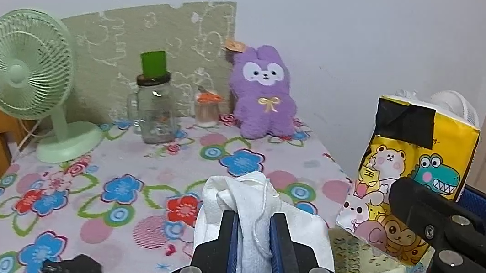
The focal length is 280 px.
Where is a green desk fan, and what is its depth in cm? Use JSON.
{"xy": [28, 57], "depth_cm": 34.4}
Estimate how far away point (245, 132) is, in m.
0.589
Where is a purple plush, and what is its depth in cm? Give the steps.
Pixel: (259, 80)
Edges: (236, 96), (289, 88)
Size in pixels = √((289 - 236)² + (96 - 88)²) = 54 px
Actual size ≈ 11.6 cm
Distance = focal length × actual size / size in pixels = 280 × 11.6 / 54 = 60.1 cm
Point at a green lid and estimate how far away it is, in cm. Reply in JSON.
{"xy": [152, 61], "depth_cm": 49.8}
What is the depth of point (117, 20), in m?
0.550
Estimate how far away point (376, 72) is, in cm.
74.3
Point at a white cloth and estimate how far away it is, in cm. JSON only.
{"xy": [251, 195], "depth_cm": 12.1}
